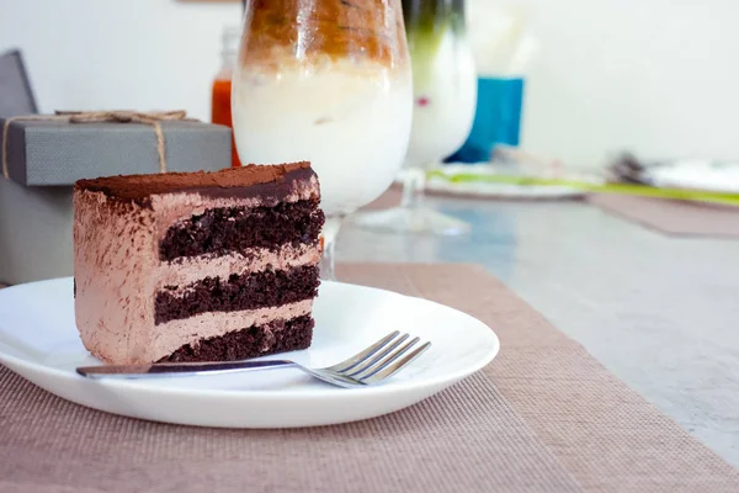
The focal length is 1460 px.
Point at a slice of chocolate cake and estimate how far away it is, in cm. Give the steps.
Position in the image: (197, 264)
Edges: (76, 281), (318, 247)
Span in the image = sqrt((318 - 76)^2 + (281 - 247)^2) = 244 px
True span: about 10.6 cm
Distance = focal length * true span / span in the image = 1460 * 10.6 / 244 = 63.4 cm
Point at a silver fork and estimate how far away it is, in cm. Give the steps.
Position in the image: (335, 375)
Edges: (79, 372), (429, 345)
Span in the image = sqrt((429 - 79)^2 + (372 - 345)^2) = 351 px
True span: about 14.7 cm
Distance = focal length * true span / span in the image = 1460 * 14.7 / 351 = 61.1 cm
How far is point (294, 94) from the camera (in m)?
0.74
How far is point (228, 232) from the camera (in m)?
0.64
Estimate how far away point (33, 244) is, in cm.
80.6
